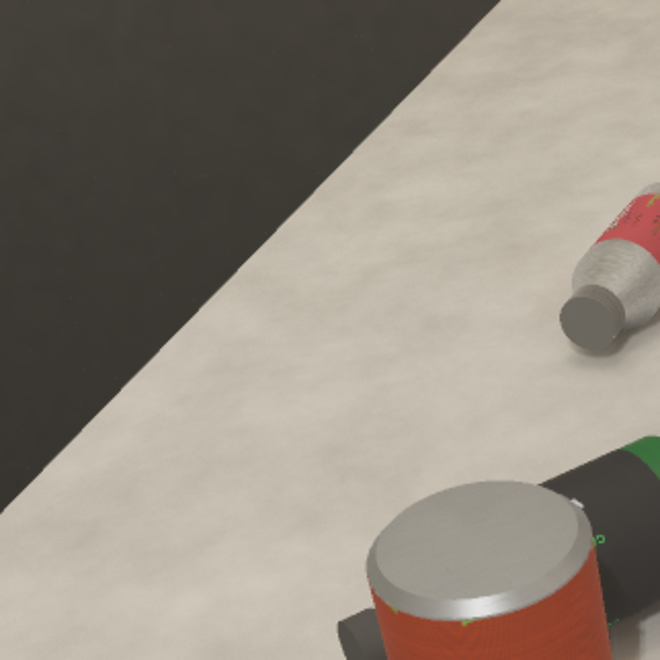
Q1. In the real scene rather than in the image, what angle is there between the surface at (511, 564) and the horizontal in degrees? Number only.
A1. 0

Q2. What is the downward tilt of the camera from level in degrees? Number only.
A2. 26

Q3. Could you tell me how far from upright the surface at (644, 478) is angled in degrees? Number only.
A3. 68

